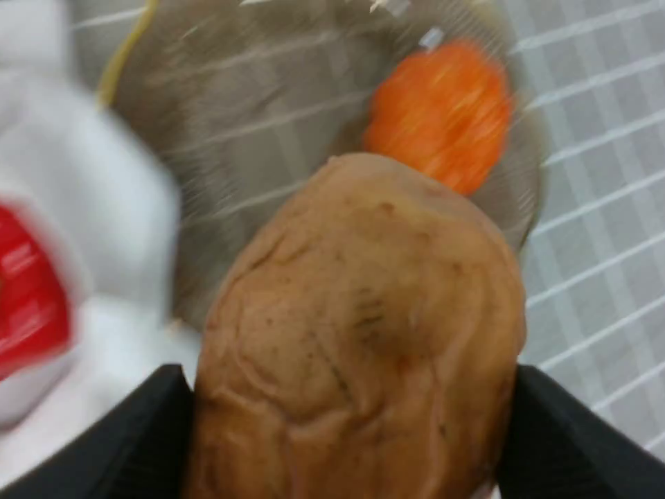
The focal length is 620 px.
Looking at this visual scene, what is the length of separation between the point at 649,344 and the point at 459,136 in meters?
0.226

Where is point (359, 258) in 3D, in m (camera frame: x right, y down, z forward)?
(0.004, 0.001, 0.097)

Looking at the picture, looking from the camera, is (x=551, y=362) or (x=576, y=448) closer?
(x=576, y=448)

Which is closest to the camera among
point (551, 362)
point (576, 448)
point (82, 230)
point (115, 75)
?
point (576, 448)

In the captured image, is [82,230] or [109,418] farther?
[82,230]

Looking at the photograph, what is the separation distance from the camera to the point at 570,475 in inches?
3.38

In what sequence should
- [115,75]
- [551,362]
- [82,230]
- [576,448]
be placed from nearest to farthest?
[576,448], [82,230], [115,75], [551,362]

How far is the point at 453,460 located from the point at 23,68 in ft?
0.915

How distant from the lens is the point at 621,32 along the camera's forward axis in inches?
19.18

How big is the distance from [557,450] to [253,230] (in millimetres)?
271

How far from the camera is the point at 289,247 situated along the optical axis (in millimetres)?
102

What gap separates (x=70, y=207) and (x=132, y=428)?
6.19 inches

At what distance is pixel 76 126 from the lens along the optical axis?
0.816ft

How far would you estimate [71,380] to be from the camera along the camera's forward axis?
0.838 ft

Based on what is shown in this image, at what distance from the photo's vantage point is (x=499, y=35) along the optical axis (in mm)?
443

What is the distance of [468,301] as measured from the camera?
0.322 feet

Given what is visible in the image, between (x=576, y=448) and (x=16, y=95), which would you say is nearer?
(x=576, y=448)

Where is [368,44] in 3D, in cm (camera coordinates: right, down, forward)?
(2.1, -12.3, 37.6)

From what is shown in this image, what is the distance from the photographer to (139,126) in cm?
31.3

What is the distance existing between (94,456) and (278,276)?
0.037 metres

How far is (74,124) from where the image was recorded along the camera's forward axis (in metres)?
0.249

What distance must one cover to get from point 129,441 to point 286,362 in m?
0.024

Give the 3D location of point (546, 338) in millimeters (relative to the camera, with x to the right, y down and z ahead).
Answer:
(139, 58, 408)
